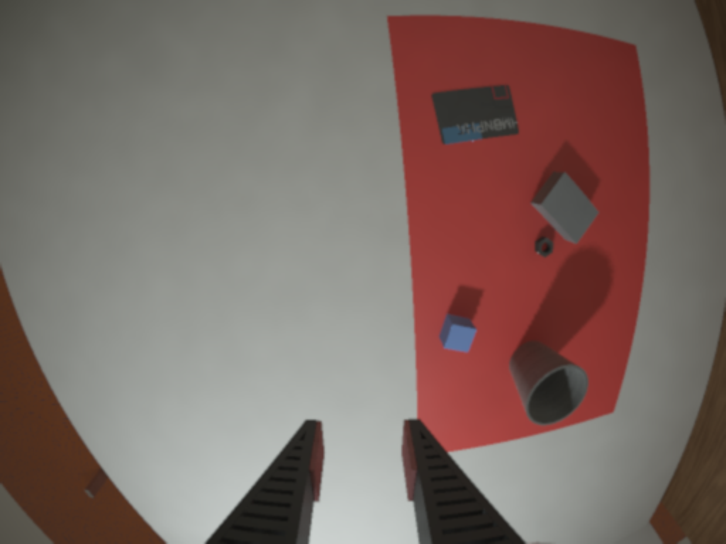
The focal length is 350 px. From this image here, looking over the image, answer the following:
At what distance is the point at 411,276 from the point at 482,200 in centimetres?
10.8

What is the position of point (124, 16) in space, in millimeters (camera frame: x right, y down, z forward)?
(-288, -308, 268)

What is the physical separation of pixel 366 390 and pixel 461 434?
15.0 cm

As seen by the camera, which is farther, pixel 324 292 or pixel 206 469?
pixel 206 469

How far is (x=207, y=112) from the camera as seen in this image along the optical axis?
0.309 m

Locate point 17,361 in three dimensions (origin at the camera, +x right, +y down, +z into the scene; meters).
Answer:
(-1.942, 0.506, 1.222)

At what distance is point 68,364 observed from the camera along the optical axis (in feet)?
1.298

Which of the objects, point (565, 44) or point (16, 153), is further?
point (16, 153)

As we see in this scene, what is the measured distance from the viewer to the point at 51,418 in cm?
132.0

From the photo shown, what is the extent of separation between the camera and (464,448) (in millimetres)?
425

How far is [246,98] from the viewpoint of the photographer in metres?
0.307

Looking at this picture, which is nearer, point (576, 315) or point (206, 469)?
point (576, 315)

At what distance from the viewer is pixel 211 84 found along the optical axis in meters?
0.301

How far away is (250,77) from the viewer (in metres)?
0.300

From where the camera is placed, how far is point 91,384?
0.404 meters

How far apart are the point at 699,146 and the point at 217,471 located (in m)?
0.864

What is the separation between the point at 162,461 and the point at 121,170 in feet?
1.451

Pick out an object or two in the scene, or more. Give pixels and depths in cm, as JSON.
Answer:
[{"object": "card", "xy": [475, 114], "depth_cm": 31.1}, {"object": "cup", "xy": [550, 391], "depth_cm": 35.6}, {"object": "nut", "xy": [548, 247], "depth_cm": 34.5}, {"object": "block", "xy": [457, 333], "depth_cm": 34.5}]
